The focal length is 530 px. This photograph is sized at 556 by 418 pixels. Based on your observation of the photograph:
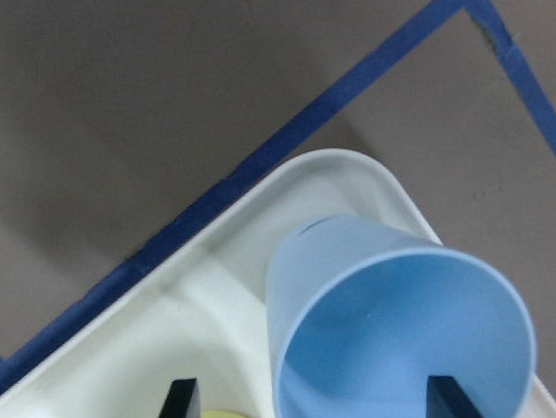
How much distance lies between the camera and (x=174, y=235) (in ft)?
0.69

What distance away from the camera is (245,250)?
213 mm

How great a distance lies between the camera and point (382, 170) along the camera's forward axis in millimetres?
211

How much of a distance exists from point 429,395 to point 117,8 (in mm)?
163

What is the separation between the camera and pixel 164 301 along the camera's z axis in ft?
0.70

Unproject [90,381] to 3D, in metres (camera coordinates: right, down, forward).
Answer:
(-0.076, 0.071, 0.215)

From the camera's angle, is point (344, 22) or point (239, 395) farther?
point (239, 395)

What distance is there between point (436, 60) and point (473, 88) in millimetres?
20

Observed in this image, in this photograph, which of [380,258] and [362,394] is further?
[362,394]

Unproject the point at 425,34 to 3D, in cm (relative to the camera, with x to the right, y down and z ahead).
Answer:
(5.8, -6.9, 21.0)

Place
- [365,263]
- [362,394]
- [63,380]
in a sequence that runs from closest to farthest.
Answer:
[365,263], [362,394], [63,380]

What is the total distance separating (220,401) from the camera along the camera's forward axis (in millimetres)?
228

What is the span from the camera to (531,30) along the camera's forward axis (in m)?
0.22

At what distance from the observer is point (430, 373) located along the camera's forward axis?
0.18 meters

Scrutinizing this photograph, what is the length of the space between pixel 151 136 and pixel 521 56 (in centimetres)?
15.3

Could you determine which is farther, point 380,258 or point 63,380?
point 63,380

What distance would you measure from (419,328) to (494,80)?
107 mm

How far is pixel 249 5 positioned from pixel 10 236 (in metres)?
0.12

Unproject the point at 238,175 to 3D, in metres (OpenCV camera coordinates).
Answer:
(-0.016, -0.013, 0.209)

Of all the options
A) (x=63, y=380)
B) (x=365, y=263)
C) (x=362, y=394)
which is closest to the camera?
(x=365, y=263)

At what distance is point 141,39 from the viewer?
0.627 feet

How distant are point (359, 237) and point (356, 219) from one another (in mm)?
39

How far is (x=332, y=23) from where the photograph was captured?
0.664 feet
